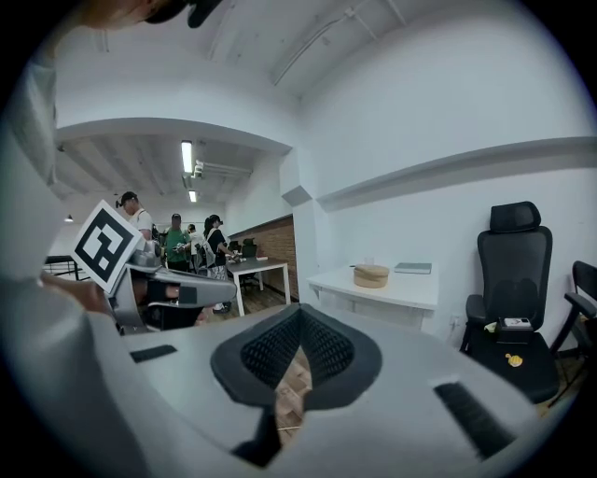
> closest to cam between the point at [313, 223] and the point at [255, 220]?
It looks like the point at [313, 223] is nearer.
> Depth order question: does the point at [347, 147] come after the point at [276, 202] going away from the camera? Write 1 for yes and 0 for no.
0
> Camera distance of the point at [195, 189]?
Close to 4.30 metres.
> Please tell me the depth of the point at [221, 204] as seen from the camera.
Maybe 6.12 metres.
> the camera and the point at [302, 173] less than 2.2 metres apart? Write 1 for yes and 0 for no.
1
